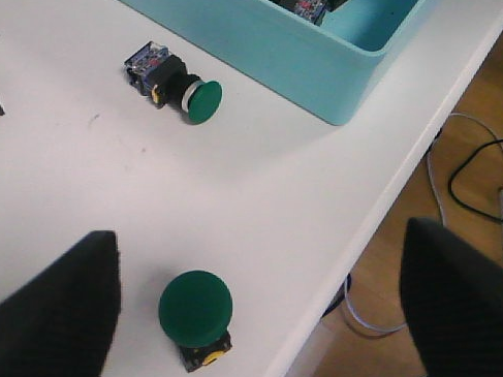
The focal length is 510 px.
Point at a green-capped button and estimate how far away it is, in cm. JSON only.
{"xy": [194, 303], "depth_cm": 26.2}
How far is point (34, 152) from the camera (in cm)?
39.1
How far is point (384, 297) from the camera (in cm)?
114.3
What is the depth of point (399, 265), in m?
1.187
